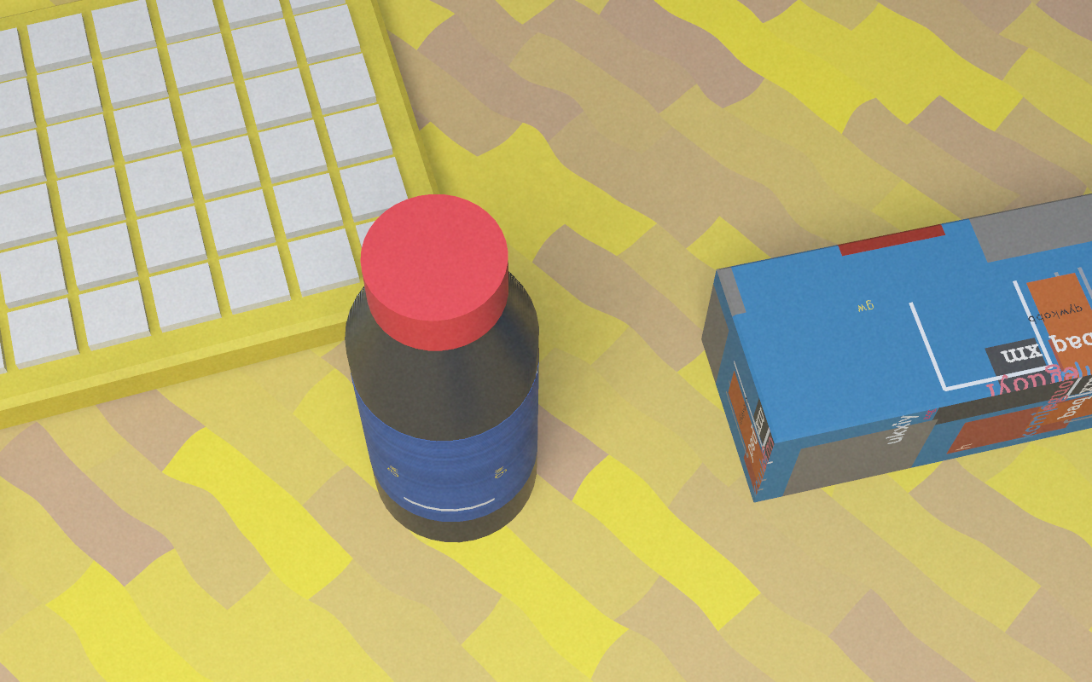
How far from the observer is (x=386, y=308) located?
0.310 m

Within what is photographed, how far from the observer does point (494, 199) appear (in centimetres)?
45.1

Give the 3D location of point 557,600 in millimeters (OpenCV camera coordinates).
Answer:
(3, 66, 395)

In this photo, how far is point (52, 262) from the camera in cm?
42.0

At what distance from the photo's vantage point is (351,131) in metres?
0.441

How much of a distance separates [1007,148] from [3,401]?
0.293 meters

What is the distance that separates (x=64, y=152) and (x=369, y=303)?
15.9cm

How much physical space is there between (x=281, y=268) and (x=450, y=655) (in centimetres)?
11.3

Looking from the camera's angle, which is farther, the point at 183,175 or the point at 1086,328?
the point at 183,175

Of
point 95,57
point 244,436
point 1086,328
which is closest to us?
point 1086,328

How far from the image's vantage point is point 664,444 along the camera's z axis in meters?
0.415

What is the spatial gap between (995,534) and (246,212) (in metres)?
0.218

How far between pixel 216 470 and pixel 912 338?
0.183 metres

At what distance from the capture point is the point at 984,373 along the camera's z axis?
38.1 cm

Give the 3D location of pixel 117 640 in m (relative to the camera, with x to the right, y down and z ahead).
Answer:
(-0.107, 0.075, 0.389)

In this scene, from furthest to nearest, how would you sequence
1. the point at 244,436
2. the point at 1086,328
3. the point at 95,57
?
the point at 95,57 → the point at 244,436 → the point at 1086,328

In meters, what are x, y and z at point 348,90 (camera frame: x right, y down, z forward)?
(-0.057, -0.072, 0.447)

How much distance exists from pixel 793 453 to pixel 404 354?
0.110 m

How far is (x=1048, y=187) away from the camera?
17.91 inches

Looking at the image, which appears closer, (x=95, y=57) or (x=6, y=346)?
(x=6, y=346)

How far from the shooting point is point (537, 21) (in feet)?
1.579

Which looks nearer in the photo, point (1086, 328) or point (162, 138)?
point (1086, 328)

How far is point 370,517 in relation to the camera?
1.328 ft
